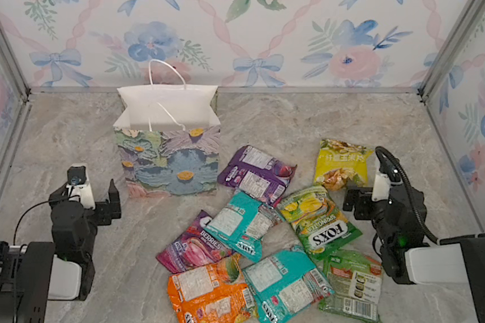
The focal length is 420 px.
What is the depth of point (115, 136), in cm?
81.9
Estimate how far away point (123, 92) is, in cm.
87.0
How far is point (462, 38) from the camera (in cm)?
108.9
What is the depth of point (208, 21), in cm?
109.4
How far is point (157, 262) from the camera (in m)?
0.907
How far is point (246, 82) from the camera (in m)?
1.262
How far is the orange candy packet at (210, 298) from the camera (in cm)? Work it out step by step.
True size: about 15.1 cm
Edges: (174, 312), (246, 284)
Size in the image = sqrt((246 - 174)^2 + (312 - 284)^2) = 77 px
Depth = focal length * true size / size in the image = 420 * 15.1 / 77 = 82.4 cm
